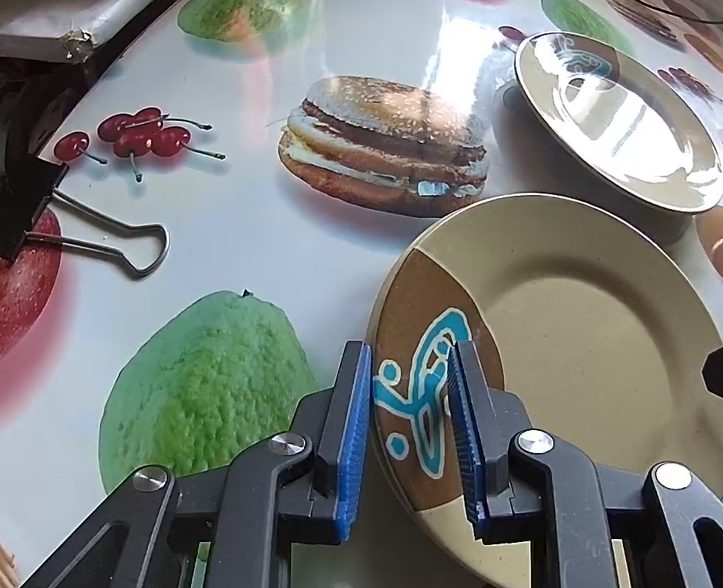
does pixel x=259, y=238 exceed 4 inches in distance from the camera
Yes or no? Yes.
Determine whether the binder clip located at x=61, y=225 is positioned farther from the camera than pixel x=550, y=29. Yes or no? No.
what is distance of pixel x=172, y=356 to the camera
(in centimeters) ~14.3 centimeters.
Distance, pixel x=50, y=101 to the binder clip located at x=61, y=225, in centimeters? ~46.8 centimeters.
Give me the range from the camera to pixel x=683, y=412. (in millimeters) ~136 millimeters.
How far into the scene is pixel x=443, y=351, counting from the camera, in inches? ~5.1 inches.
